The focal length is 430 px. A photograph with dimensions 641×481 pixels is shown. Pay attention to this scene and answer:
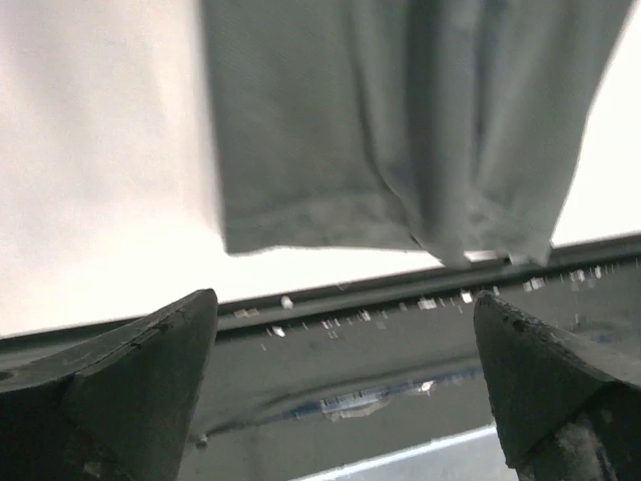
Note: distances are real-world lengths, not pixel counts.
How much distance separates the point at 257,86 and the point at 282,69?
0.013m

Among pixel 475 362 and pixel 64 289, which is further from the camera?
pixel 475 362

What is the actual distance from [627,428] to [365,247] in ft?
0.547

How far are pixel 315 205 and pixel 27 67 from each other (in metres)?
0.124

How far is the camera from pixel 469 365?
0.279 meters

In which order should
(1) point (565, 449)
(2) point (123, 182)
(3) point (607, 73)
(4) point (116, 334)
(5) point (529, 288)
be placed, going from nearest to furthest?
(1) point (565, 449) → (4) point (116, 334) → (2) point (123, 182) → (3) point (607, 73) → (5) point (529, 288)

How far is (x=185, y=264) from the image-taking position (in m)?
0.208

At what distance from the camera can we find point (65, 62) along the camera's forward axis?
16.5 centimetres

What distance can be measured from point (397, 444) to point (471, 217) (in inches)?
6.60

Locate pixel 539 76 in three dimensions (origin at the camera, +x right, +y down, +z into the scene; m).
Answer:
(0.110, -0.082, 0.209)

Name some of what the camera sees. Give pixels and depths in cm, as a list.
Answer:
- dark grey-green t-shirt (342, 120): 19.6 cm

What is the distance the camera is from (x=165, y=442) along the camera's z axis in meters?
0.113

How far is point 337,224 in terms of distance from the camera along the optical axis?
8.55 inches

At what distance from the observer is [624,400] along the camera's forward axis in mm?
65

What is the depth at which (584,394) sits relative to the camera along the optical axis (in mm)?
76

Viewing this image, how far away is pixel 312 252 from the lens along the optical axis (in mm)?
222

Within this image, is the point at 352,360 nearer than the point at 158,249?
No

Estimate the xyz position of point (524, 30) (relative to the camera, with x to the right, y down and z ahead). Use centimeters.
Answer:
(9.7, -10.0, 19.8)
